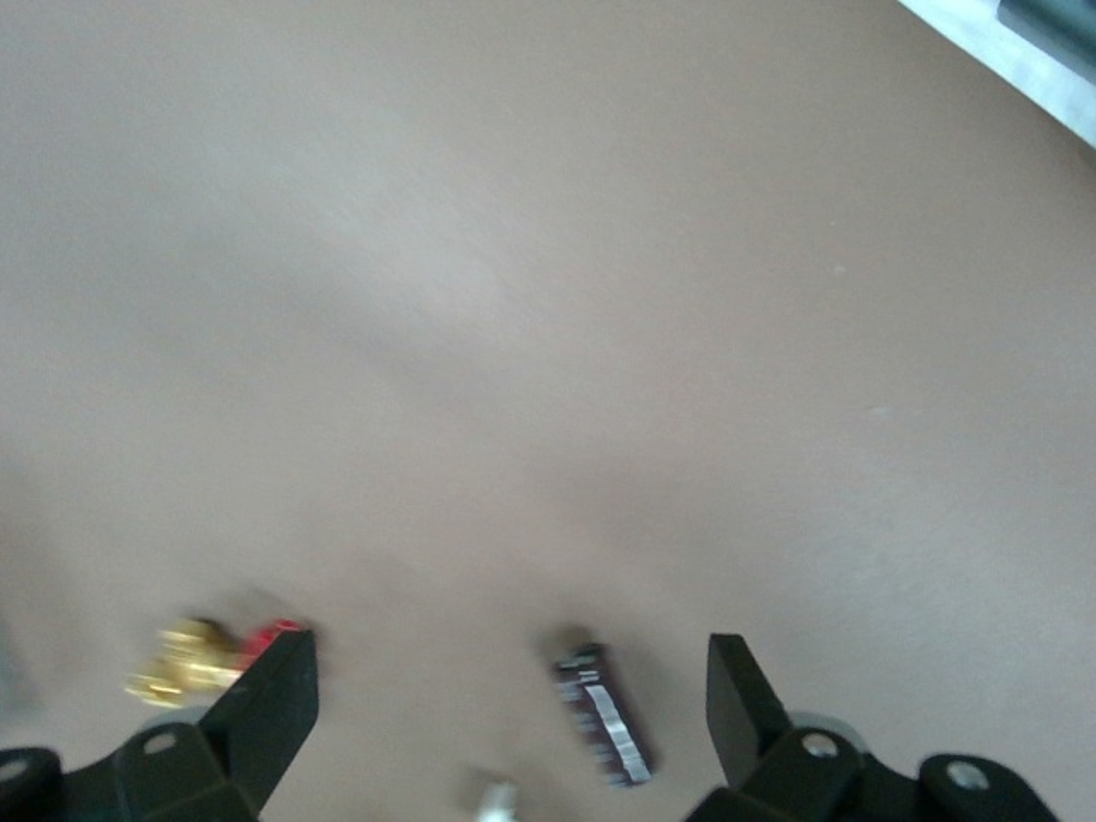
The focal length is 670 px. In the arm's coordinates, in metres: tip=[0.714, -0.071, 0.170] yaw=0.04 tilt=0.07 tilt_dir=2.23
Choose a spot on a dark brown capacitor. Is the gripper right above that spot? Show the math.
Dark brown capacitor: at (591, 692)
Where the gripper would land: (548, 532)
Gap right in the picture ≈ 0.021 m
Gap up in the picture ≈ -0.073 m
Picture right, in the arm's axes = (cos(yaw), sin(yaw)) = (cos(0.04), sin(0.04)) = (0.999, 0.040)
Picture up, in the arm's axes = (-sin(yaw), cos(yaw)) = (-0.040, 0.999)
Move = gap right × picture right + gap up × picture up = 0.021 × (0.999, 0.040) + (-0.073) × (-0.040, 0.999) = (0.024, -0.072) m
New position = tip + move = (0.714, -0.071) + (0.024, -0.072) = (0.738, -0.143) m
Length of the move = √(0.024² + (-0.072)²) = 0.076 m
Lined up (within 0.02 m)? 0.076 ≥ 0.02, so no
